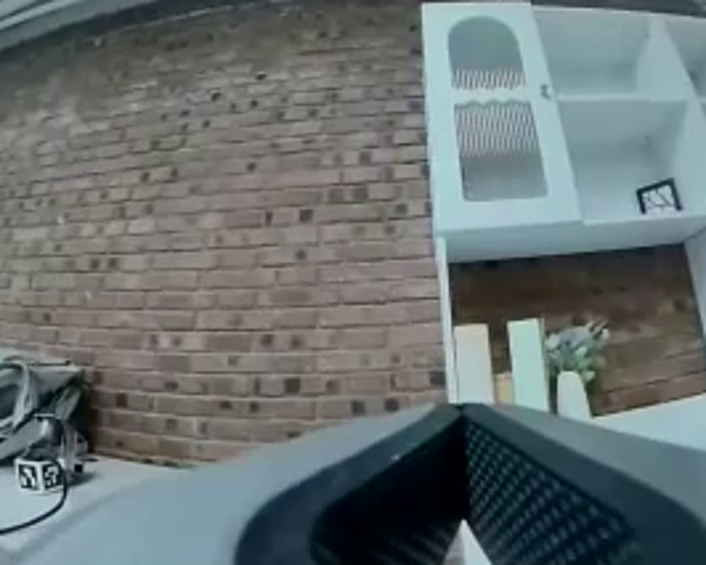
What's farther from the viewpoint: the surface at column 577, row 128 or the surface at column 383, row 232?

The surface at column 383, row 232.

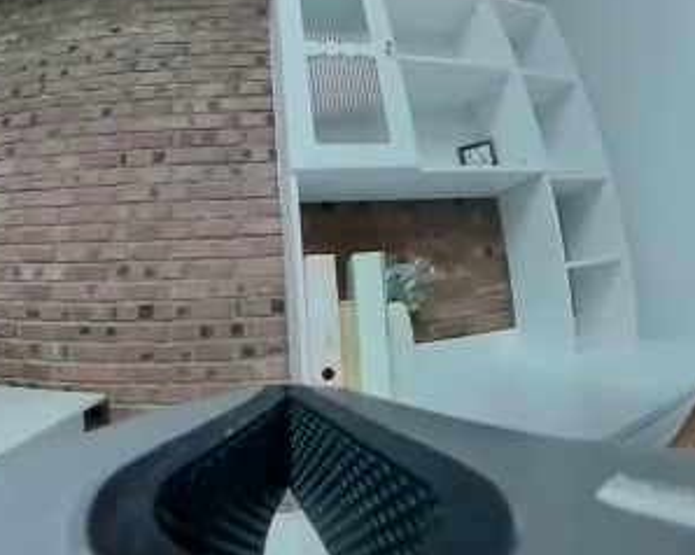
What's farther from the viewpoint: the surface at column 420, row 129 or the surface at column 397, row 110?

The surface at column 420, row 129.

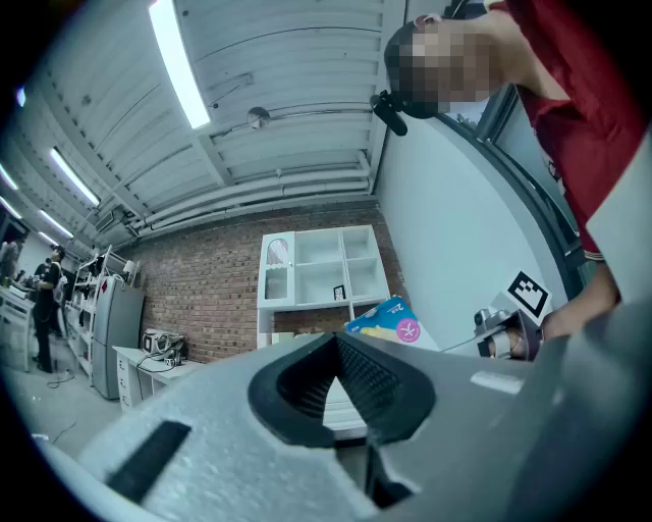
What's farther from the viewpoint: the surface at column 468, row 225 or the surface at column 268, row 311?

The surface at column 268, row 311.

